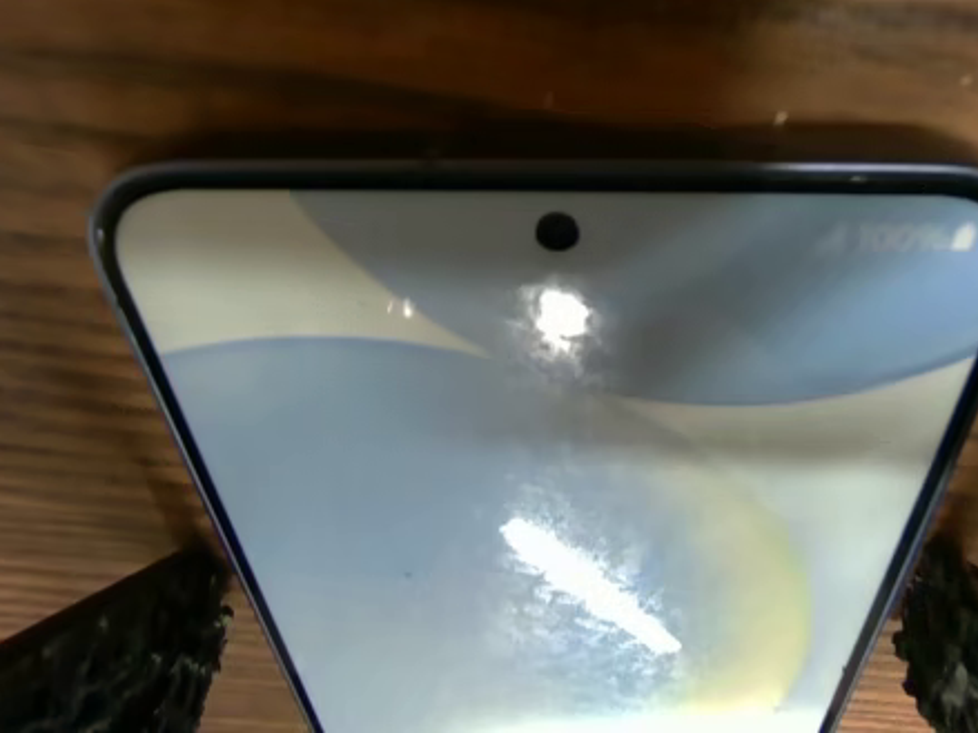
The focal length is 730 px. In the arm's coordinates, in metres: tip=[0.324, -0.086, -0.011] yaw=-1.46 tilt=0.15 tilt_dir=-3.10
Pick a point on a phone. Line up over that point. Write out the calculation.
Phone: at (571, 395)
Going straight down, the gripper lands at: (568, 590)
Offset right in the picture ≈ 0.000 m
Offset up in the picture ≈ 0.039 m
Picture right, in the arm's axes = (cos(yaw), sin(yaw)) = (cos(-1.46), sin(-1.46)) = (0.111, -0.994)
Picture up, in the arm's axes = (-sin(yaw), cos(yaw)) = (0.994, 0.111)
Move = offset right × picture right + offset up × picture up = 0.000 × (0.111, -0.994) + 0.039 × (0.994, 0.111) = (0.039, 0.004) m
New position = tip + move = (0.324, -0.086) + (0.039, 0.004) = (0.363, -0.082) m
Distance to move = √(0.039² + 0.004²) = 0.039 m
Lined up to begin with (within 0.02 m)? 0.039 ≥ 0.02, so no
